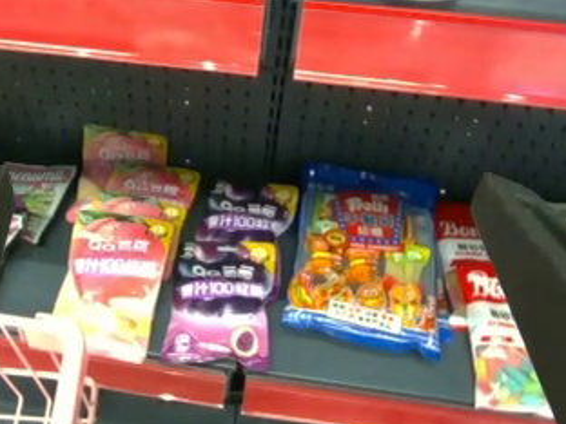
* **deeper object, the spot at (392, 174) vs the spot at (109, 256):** the spot at (392, 174)
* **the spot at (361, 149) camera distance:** 739 mm
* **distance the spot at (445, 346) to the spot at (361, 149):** 251 mm
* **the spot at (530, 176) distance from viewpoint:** 765 mm
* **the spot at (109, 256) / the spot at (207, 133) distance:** 204 mm
